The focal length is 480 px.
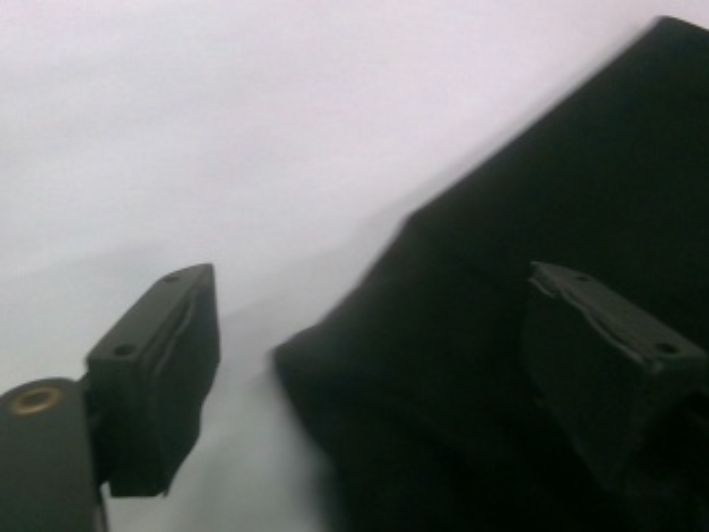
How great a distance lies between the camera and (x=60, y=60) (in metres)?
0.133

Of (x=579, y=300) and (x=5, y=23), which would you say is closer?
(x=579, y=300)

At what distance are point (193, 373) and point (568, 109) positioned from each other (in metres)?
0.157

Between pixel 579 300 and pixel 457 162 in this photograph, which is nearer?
pixel 579 300

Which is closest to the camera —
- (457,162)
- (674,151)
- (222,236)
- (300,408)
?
(300,408)

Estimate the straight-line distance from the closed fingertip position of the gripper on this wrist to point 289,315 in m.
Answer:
0.023

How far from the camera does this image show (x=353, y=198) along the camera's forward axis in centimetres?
14.1

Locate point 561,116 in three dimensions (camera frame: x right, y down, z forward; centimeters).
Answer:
(7.2, -5.2, 17.2)

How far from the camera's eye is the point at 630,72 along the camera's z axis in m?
0.186

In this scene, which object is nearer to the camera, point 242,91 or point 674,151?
point 242,91

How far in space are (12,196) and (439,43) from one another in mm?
141

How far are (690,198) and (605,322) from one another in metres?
0.136

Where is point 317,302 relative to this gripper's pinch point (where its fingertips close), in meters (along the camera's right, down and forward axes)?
(-0.012, 0.002, 0.012)

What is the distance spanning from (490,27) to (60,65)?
14.3 centimetres

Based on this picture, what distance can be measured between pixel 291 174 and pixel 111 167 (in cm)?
4.9

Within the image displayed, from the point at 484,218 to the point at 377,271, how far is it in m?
0.040

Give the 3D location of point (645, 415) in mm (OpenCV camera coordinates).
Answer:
(41, 21, 71)

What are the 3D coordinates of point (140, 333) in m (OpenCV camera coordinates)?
(-0.031, 0.010, 0.068)

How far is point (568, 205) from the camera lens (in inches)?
6.61

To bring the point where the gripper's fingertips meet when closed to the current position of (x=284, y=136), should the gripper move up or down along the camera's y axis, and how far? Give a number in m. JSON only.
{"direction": "up", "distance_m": 0.046}

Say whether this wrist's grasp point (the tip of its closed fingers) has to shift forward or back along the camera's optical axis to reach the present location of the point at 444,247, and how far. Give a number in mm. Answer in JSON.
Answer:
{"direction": "forward", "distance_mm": 22}

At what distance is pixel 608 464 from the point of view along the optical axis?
3.00 inches

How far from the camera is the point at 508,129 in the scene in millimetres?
163

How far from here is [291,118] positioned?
0.474ft

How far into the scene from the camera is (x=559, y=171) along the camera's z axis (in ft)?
0.555

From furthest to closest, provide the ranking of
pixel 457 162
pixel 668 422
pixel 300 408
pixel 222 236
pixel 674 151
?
pixel 674 151
pixel 457 162
pixel 222 236
pixel 300 408
pixel 668 422

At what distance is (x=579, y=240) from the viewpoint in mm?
166
